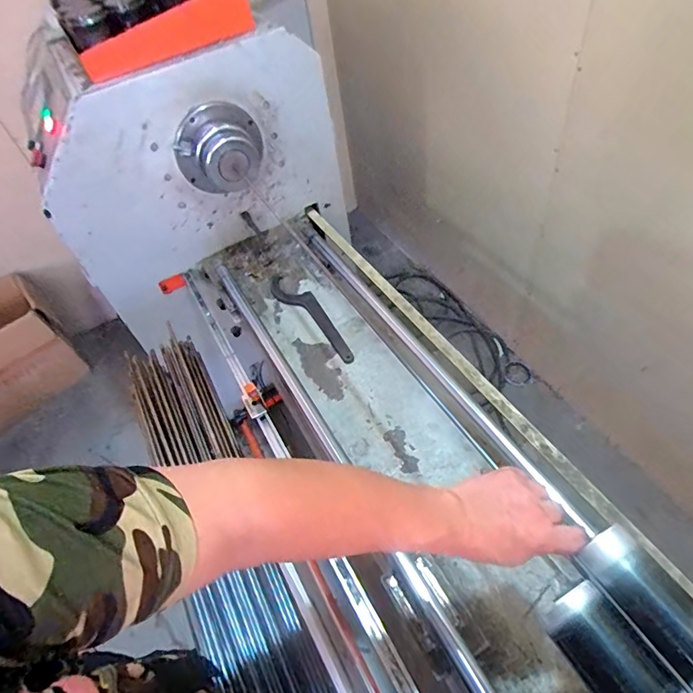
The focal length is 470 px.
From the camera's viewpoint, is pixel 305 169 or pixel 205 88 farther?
pixel 305 169

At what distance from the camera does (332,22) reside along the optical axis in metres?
1.764

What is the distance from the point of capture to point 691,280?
105.9 centimetres

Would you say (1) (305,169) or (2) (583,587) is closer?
(2) (583,587)

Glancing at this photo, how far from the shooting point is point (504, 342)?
1.674m

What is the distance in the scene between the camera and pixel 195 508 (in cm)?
28.7

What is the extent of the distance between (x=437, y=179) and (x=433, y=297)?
456 millimetres

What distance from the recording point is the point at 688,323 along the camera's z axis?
1.103m

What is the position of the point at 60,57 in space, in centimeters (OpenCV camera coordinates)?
(-56.6, -57.3, 92.5)

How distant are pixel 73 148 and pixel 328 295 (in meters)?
0.547

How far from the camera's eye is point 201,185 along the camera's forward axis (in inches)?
39.62

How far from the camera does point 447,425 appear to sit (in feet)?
2.647

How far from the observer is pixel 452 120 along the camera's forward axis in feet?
5.490

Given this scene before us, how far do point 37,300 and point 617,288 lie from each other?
6.295ft

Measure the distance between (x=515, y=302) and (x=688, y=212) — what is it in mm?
607

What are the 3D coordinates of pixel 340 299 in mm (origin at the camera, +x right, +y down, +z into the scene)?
(-14, -104, 1033)

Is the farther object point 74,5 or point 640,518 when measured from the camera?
point 640,518

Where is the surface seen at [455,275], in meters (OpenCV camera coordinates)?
(0.422, -0.276, 1.808)

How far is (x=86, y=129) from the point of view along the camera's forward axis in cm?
83.6

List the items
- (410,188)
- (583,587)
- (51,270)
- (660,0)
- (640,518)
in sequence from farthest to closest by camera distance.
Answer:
(410,188) → (51,270) → (640,518) → (660,0) → (583,587)

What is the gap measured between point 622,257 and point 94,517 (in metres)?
1.302

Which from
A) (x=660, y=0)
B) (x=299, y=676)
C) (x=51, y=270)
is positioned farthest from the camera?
(x=51, y=270)

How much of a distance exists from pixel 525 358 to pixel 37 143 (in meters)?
1.483
